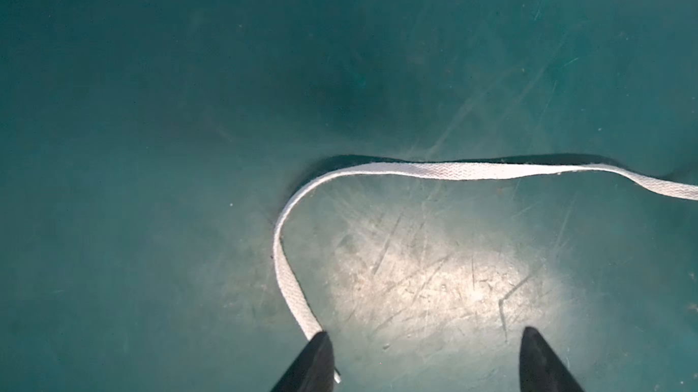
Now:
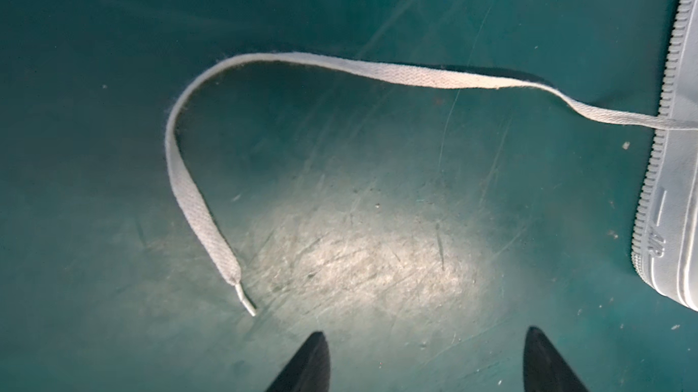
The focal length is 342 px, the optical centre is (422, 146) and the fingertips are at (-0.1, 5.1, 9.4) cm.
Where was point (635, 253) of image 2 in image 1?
out of view
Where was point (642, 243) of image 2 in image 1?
out of view
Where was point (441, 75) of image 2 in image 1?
[502, 169]
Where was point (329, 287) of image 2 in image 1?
[401, 358]
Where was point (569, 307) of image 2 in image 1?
[645, 382]
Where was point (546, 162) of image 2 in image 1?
[614, 238]
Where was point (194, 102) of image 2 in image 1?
[294, 212]
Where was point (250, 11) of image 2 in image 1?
[336, 134]
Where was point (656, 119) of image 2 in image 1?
out of view
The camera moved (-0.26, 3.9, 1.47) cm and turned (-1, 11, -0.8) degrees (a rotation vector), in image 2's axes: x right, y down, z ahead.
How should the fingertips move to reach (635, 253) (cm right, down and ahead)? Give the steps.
Match in image 1: out of view, so can't triangulate
Depth ≈ 25.1 cm
Right of the camera ≈ 15.7 cm
Down from the camera ≈ 7.2 cm
Offset = (right, down, depth) - fingertips = (15.7, 7.2, 25.1) - (-0.1, 5.1, 9.4) = (15.8, 2.1, 15.7) cm
Between the fingers? no
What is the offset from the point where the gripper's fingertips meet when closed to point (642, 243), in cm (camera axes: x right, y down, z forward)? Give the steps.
Match in image 1: out of view, so can't triangulate
Depth ≈ 24.4 cm
Right of the camera ≈ 15.7 cm
Down from the camera ≈ 6.4 cm
Offset = (right, down, depth) - fingertips = (15.7, 6.4, 24.4) - (-0.1, 5.1, 9.4) = (15.8, 1.3, 15.0) cm
Between the fingers? no
